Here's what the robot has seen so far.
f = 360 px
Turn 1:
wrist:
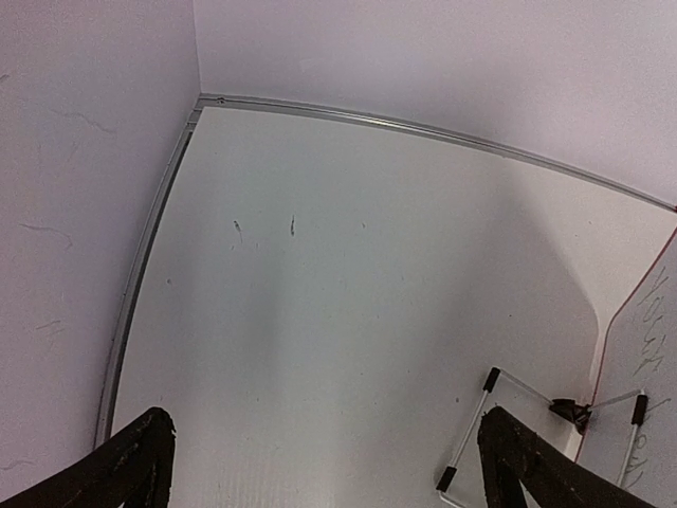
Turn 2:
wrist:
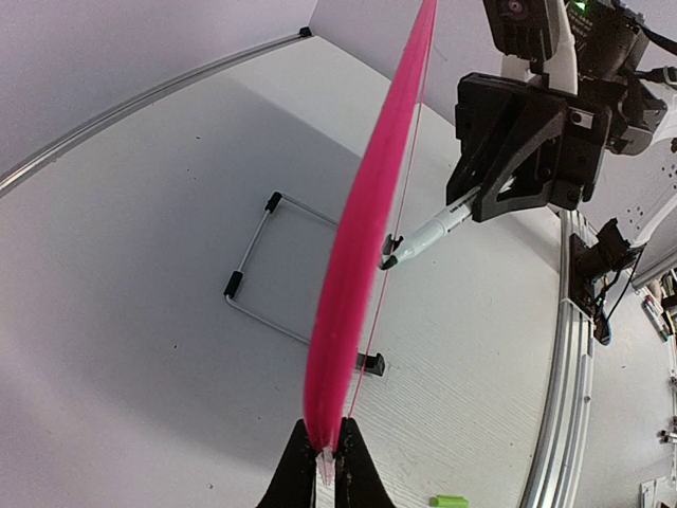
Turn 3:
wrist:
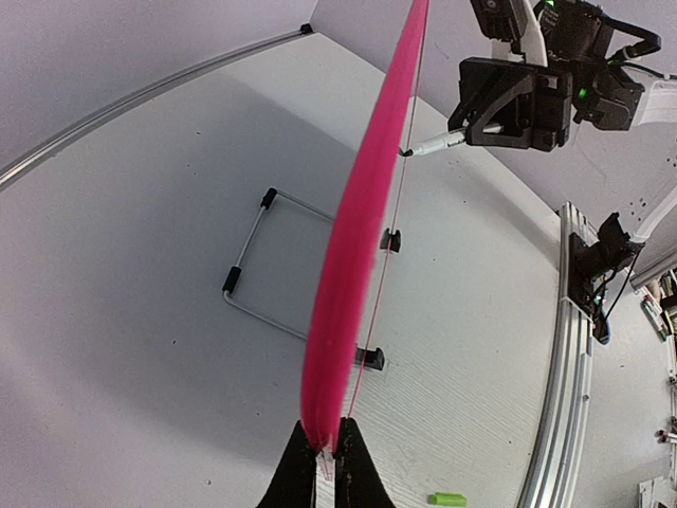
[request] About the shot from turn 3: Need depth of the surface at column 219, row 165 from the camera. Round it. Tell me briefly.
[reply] It's roughly 0.43 m from the lens.
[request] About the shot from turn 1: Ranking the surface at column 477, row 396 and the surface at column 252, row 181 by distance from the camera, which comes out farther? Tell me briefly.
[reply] The surface at column 252, row 181 is further.
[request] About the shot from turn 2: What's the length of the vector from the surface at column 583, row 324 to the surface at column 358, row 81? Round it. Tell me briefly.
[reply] I'd say 0.64 m.
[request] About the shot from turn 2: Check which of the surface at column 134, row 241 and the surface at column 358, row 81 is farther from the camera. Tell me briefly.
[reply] The surface at column 358, row 81 is deeper.
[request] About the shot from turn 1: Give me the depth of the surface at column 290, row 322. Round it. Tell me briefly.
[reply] The depth is 0.36 m.
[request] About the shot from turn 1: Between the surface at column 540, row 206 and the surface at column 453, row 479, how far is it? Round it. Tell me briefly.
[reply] Roughly 0.41 m.
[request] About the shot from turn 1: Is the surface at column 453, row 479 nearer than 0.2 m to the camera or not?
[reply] No.
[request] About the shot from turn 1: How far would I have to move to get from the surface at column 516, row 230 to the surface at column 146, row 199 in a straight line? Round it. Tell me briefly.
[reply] Best guess: 0.49 m.
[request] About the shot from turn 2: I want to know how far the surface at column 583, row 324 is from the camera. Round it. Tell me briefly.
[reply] Its depth is about 0.53 m.
